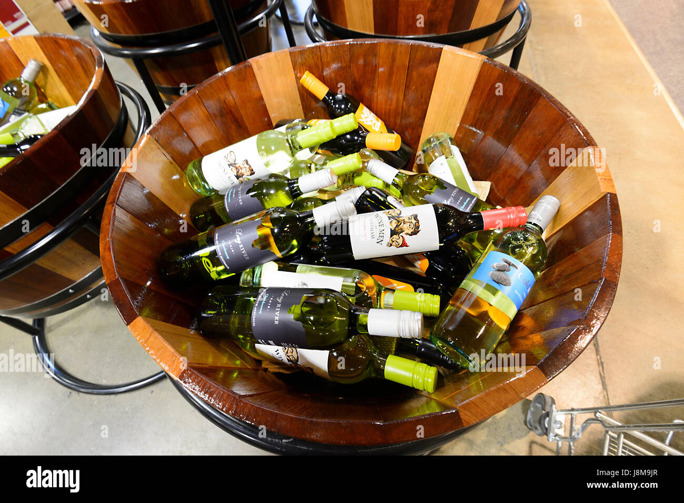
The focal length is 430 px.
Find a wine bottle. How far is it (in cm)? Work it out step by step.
Pixel: (296, 318)
Endpoints: (200, 312), (421, 324)
Size in the image = sqrt((421 - 200)^2 + (324 - 312)^2) = 221 px
Real size ≈ 27.5 cm
Depth = focal length * real size / size in the image = 430 * 27.5 / 221 = 53.5 cm
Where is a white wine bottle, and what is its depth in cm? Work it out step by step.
Pixel: (342, 284)
Endpoints: (243, 272), (438, 304)
Size in the image = sqrt((438 - 243)^2 + (304 - 272)^2) = 198 px
Real size ≈ 27.4 cm
Depth = focal length * real size / size in the image = 430 * 27.4 / 198 = 59.5 cm
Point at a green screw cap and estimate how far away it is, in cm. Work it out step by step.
Pixel: (411, 373)
Endpoints: (385, 364), (436, 382)
Size in the image = sqrt((436 - 385)^2 + (382 - 364)^2) = 54 px
Real size ≈ 6.2 cm
Depth = focal length * real size / size in the image = 430 * 6.2 / 54 = 49.4 cm
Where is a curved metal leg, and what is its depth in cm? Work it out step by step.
Pixel: (77, 381)
Endpoints: (34, 348), (148, 385)
Size in the image = sqrt((148 - 34)^2 + (385 - 348)^2) = 120 px
Real size ≈ 28.0 cm
Depth = focal length * real size / size in the image = 430 * 28.0 / 120 = 100.3 cm
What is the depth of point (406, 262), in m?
0.687
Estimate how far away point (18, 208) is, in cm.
63.5
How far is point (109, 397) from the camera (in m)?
1.010
